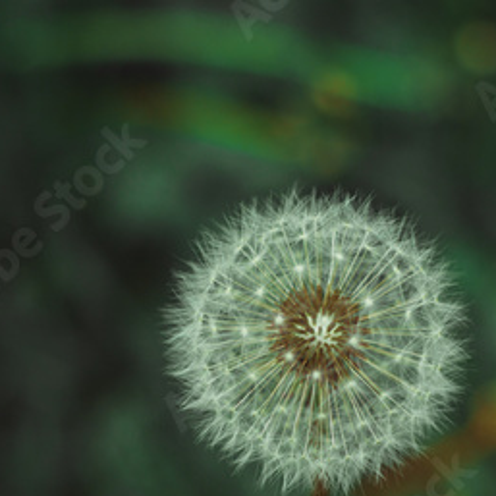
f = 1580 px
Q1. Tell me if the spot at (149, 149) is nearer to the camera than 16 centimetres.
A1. no

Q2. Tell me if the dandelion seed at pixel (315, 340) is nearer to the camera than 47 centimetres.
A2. yes

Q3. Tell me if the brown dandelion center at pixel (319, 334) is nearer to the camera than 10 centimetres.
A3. no

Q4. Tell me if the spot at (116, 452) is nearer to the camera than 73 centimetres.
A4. yes

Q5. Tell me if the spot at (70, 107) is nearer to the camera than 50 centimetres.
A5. yes

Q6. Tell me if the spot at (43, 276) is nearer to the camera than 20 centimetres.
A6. no

